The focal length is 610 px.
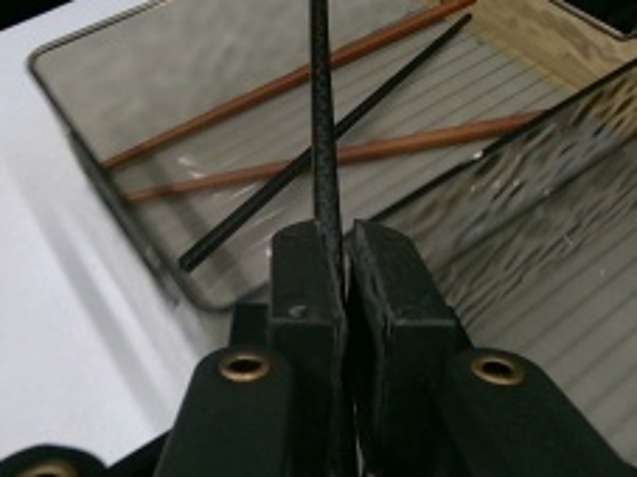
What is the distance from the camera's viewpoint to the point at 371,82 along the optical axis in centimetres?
34.0

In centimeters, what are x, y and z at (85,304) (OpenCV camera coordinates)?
(-10.3, 2.9, 26.3)

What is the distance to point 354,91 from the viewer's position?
33.7 cm

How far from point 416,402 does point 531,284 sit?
0.206m

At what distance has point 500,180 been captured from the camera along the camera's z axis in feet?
0.762

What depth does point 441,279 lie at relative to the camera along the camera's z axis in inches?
7.54

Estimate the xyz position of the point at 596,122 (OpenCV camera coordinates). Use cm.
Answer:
(11.0, -4.7, 25.0)

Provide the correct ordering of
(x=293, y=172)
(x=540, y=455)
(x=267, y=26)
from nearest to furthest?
1. (x=540, y=455)
2. (x=293, y=172)
3. (x=267, y=26)

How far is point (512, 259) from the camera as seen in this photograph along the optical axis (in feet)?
0.736

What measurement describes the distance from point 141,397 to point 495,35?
0.921 ft

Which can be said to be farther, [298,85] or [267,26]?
[298,85]

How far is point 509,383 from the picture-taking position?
68 millimetres

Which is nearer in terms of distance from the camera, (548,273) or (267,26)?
(548,273)

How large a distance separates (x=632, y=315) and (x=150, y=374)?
19.7 centimetres

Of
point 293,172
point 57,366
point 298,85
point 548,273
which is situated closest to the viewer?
point 57,366

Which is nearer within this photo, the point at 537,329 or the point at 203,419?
the point at 203,419

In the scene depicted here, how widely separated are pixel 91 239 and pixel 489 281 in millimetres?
179

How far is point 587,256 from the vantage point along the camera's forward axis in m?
0.273

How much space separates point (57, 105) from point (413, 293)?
7.69 inches

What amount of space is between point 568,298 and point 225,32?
201 millimetres

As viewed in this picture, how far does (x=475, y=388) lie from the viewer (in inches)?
2.63

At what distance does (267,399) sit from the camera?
0.063 meters

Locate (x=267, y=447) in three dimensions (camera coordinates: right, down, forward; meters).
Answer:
(-0.005, 0.019, 0.056)
